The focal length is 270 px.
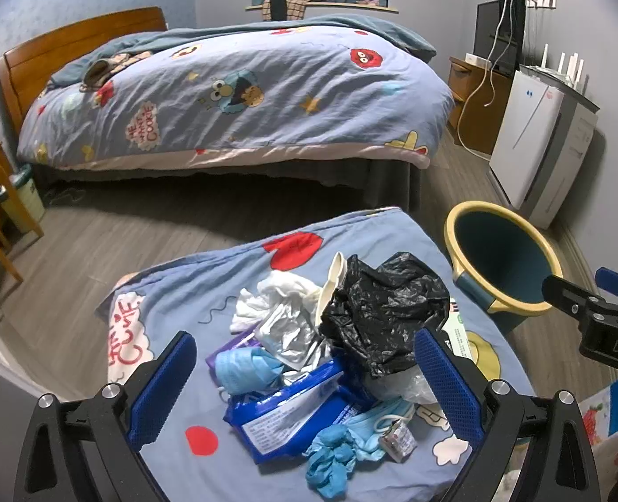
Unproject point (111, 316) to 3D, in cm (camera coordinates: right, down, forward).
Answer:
(-29.1, 9.6, 31.5)

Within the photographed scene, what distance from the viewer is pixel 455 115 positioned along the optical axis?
1.261 meters

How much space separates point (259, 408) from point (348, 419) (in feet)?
0.288

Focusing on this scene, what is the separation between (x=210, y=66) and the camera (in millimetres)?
562

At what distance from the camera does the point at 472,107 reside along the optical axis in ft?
3.660

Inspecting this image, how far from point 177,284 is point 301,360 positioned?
0.659ft

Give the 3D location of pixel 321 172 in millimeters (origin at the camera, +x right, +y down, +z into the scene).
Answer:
(32, -195, 659)

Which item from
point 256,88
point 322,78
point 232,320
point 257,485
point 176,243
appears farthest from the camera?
point 176,243

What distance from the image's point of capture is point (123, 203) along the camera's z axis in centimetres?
90.0

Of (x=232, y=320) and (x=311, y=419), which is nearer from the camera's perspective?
(x=311, y=419)

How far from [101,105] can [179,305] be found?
0.881 meters

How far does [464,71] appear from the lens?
108.5 cm

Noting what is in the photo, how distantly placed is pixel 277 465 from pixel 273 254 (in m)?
0.277

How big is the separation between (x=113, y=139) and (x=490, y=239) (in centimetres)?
113.3

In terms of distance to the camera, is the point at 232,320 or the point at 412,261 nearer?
the point at 412,261

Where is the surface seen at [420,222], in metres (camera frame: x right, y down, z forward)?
(0.361, -0.094, 0.826)

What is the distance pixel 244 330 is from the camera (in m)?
0.319

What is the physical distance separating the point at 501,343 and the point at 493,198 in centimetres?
91.3

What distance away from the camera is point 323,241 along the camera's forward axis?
0.418 metres

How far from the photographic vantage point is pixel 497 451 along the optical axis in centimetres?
3.9

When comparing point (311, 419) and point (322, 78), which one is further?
point (322, 78)

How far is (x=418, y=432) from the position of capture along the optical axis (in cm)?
22.9

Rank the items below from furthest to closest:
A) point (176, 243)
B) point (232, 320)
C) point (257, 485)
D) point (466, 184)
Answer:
point (466, 184), point (176, 243), point (232, 320), point (257, 485)
